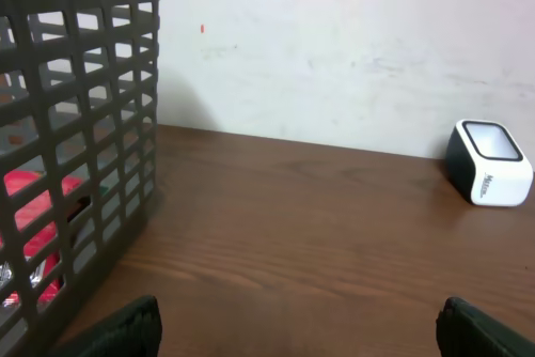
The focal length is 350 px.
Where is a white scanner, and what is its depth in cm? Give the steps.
Location: (489, 164)
Endpoints: (444, 161), (530, 165)
Apparent size = sqrt((530 - 444)**2 + (165 - 161)**2) = 86 px
Actual size ~ 12.0 cm
Depth = focal length * actual size / apparent size = 350 * 12.0 / 86 = 48.8 cm
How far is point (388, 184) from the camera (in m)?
0.52
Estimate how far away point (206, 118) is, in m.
0.61
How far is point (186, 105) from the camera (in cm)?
60.3
